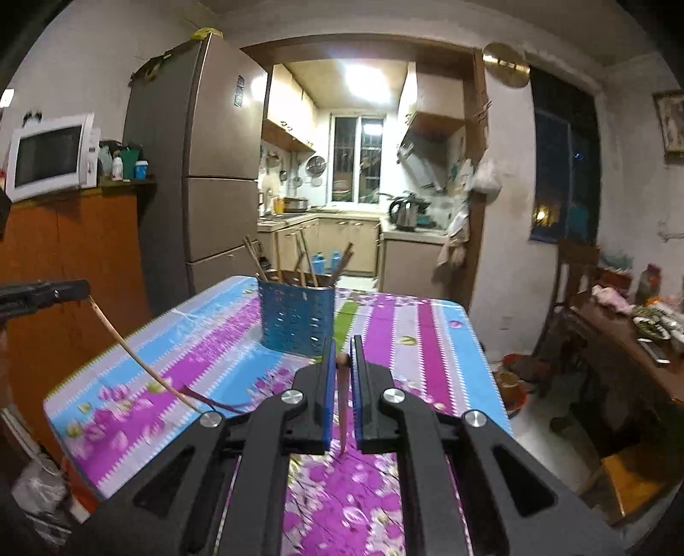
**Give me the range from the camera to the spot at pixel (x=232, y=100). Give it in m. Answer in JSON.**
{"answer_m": 0.94}

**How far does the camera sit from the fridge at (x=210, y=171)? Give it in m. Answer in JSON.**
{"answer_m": 0.95}

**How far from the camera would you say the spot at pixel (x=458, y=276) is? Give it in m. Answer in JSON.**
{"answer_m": 1.66}

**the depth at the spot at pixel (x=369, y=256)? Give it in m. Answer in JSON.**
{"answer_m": 3.28}

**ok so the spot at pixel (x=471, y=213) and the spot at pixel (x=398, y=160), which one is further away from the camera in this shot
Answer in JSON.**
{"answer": "spot at pixel (x=398, y=160)"}

